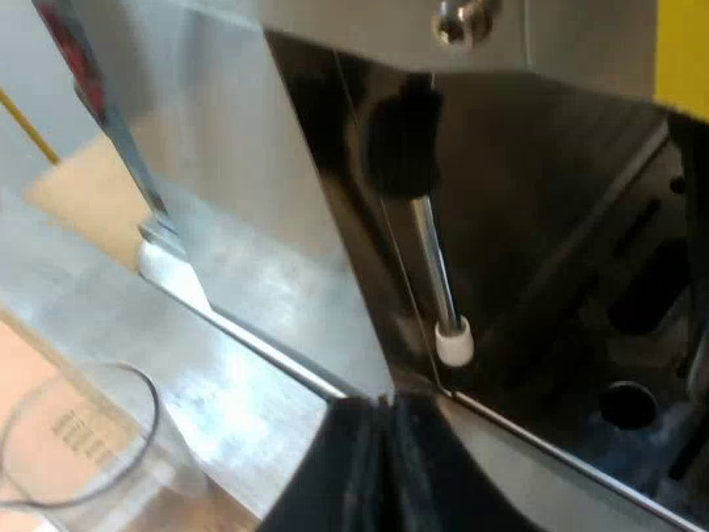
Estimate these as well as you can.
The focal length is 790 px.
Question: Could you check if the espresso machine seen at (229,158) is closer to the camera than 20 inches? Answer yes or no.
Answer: Yes.

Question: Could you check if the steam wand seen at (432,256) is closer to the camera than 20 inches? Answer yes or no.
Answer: Yes.

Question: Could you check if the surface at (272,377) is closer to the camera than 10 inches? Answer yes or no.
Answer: No.

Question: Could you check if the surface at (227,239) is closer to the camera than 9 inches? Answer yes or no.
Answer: No.

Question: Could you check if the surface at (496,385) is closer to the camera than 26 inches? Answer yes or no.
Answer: Yes.

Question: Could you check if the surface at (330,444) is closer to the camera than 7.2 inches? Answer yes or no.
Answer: Yes.

